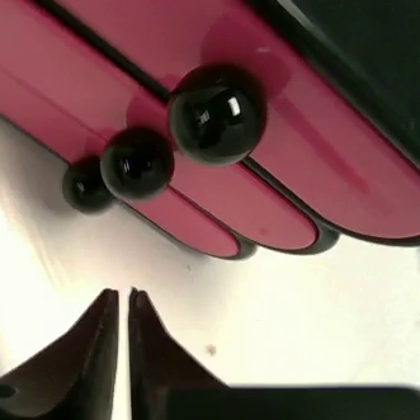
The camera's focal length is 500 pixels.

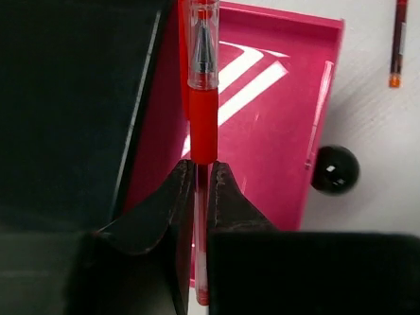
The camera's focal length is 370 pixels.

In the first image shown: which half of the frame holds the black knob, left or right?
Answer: Left
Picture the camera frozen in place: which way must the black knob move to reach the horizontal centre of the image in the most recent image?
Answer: Left
